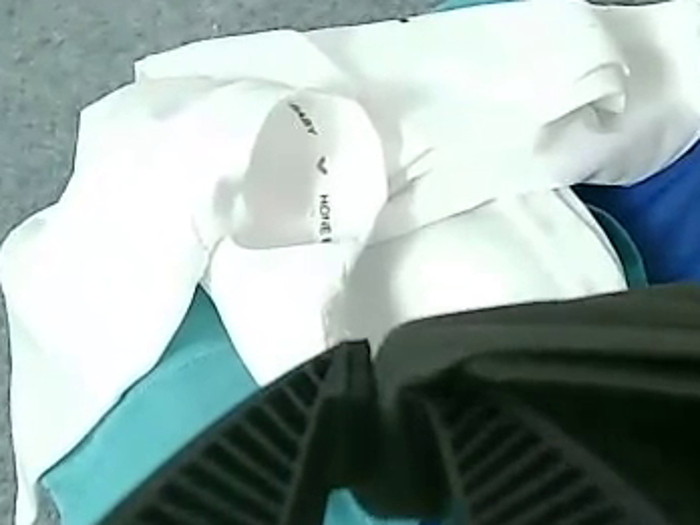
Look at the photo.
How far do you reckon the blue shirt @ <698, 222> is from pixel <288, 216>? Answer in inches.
Best guess: 5.5 in.

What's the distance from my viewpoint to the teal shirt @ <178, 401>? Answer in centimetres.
About 28.2 cm.

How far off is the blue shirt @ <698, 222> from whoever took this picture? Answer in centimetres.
It's roughly 30.1 cm from the lens.

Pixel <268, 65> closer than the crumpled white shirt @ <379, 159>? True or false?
false

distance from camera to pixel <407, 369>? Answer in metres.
The camera is 0.123 m from pixel <407, 369>.

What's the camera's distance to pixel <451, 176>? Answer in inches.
Maybe 11.2 in.

